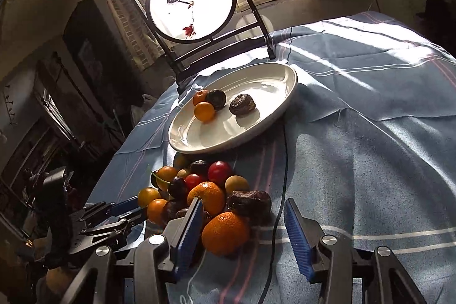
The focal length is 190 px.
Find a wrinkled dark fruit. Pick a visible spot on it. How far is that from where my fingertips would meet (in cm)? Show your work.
Where the fingertips would meet: pixel (246, 207), depth ≈ 12.9 cm
Wrinkled dark fruit: pixel (242, 105), depth ≈ 31.0 cm
Ahead = object depth − fingertip depth = 31.0 − 12.9 = 18.1 cm
Right of the fingertips ≈ -0.5 cm
Down from the fingertips ≈ -11.7 cm
Distance = √(ahead² + right² + down²) = √(18.1² + (-0.5)² + (-11.7)²) = 21.6 cm
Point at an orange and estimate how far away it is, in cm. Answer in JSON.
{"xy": [228, 231], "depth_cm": 15.3}
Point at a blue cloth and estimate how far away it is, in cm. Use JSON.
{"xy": [379, 149], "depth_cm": 16.3}
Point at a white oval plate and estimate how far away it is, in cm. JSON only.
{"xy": [270, 82], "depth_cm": 36.0}
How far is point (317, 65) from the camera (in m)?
0.36
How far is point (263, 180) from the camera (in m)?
0.22
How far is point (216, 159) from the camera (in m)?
0.28
